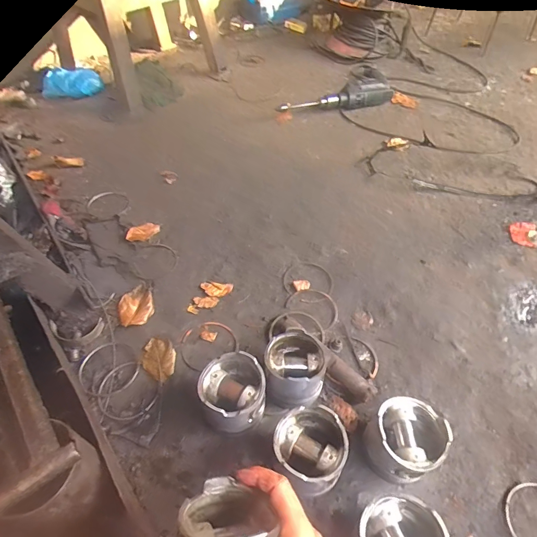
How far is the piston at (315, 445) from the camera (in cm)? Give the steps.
Opposite edges: (311, 406), (311, 497)
Real size: about 12.4 cm
Apparent size = 497 - 406 = 91 px
Focal length: about 380 px
Distance from the camera = focal length * real size / apparent size = 380 * 12.4 / 91 = 51.8 cm
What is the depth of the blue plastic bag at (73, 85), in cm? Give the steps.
Opposite edges: (42, 82), (103, 84)
Real size: about 19.4 cm
Apparent size = sqrt((103 - 42)^2 + (84 - 82)^2) = 61 px
Distance from the camera = focal length * real size / apparent size = 380 * 19.4 / 61 = 120.9 cm
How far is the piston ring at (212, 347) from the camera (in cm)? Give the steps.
Opposite edges: (181, 359), (232, 330)
Real size: about 10.5 cm
Apparent size = sqrt((232 - 181)^2 + (359 - 330)^2) = 59 px
Distance from the camera = focal length * real size / apparent size = 380 * 10.5 / 59 = 67.6 cm
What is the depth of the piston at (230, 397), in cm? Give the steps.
Opposite edges: (233, 351), (233, 434)
Real size: about 12.4 cm
Apparent size = 434 - 351 = 83 px
Distance from the camera = focal length * real size / apparent size = 380 * 12.4 / 83 = 56.8 cm
